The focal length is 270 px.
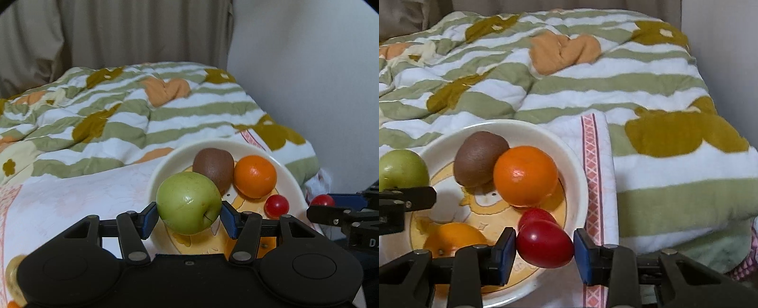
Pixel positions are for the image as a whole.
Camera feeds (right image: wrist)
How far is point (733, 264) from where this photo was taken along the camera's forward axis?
46.6 cm

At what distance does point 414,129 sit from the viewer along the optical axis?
641 mm

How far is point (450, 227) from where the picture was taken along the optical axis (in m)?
0.187

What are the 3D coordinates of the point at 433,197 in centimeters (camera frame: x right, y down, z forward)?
(-10.7, 3.4, 19.6)

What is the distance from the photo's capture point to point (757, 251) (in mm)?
473

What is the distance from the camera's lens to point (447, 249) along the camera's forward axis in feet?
0.563

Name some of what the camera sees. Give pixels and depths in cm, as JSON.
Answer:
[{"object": "green apple", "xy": [398, 174], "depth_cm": 18.4}, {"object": "red tomato", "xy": [546, 247], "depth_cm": 13.0}]

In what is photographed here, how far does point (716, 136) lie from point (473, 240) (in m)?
0.390

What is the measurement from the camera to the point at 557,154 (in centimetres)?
26.0

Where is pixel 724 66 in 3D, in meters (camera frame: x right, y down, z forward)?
(0.529, -0.297, 0.768)

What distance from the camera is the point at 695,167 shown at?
38.3 centimetres

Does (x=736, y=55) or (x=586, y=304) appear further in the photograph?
(x=736, y=55)

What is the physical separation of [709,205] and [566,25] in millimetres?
829

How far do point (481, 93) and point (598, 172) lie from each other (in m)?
0.448

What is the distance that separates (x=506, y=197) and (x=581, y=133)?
5.18 inches

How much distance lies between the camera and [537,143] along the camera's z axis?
0.910 feet

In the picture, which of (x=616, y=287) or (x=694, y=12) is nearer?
(x=616, y=287)

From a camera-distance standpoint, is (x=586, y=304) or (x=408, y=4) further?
(x=408, y=4)
